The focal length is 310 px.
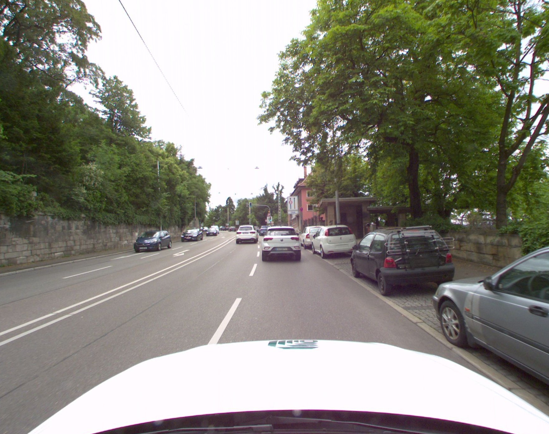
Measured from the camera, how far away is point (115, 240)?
23821 millimetres

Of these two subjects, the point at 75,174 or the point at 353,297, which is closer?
the point at 353,297

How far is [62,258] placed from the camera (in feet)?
57.3

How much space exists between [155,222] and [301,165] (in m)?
24.1

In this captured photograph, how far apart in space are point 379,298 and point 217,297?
3.54 metres

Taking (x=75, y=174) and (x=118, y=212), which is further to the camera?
(x=118, y=212)

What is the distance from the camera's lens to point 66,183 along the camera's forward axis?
17997 millimetres

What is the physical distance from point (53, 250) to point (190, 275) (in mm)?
11320

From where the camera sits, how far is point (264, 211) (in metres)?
75.1

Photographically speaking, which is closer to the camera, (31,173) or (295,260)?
(295,260)

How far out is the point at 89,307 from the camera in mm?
6272

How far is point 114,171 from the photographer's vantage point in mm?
22316

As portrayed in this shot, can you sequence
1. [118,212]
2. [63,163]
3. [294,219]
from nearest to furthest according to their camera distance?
1. [63,163]
2. [118,212]
3. [294,219]

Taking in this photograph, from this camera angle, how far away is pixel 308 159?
1409cm

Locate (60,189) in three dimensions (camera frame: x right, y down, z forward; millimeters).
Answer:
(-12271, -1537, 18282)

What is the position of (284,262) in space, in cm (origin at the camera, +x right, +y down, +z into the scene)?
(47, 194, 1326)

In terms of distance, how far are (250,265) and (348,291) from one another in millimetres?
5837

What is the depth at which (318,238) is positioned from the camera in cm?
1488

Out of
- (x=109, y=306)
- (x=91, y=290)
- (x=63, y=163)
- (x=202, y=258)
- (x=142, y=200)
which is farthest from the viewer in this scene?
(x=142, y=200)

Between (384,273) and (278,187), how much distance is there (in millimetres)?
71763

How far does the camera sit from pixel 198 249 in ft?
71.7

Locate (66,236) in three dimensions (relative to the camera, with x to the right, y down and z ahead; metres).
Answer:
(-11.82, 1.10, 18.03)

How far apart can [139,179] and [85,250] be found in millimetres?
8649
